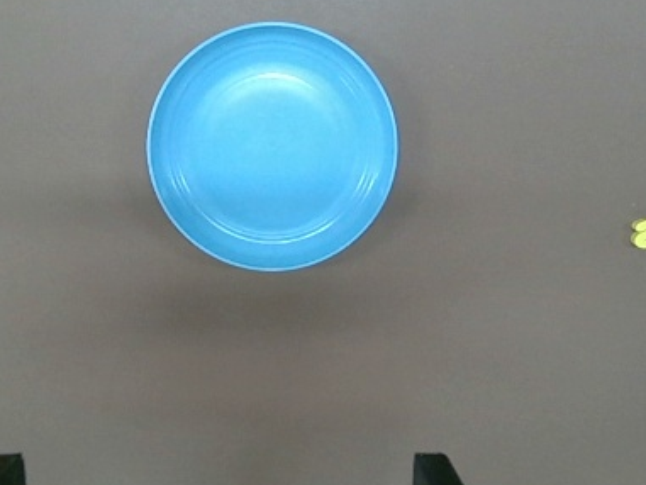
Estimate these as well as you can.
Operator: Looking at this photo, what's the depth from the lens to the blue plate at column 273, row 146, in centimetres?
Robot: Its depth is about 52.9 centimetres.
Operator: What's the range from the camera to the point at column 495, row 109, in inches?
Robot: Looks like 21.4 inches.
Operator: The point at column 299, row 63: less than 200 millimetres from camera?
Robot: no
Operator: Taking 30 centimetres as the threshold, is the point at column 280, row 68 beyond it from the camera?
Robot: yes
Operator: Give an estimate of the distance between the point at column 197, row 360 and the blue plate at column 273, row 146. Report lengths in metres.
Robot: Straight line: 0.203 metres.
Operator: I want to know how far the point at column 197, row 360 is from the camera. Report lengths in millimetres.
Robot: I'd estimate 582 millimetres.
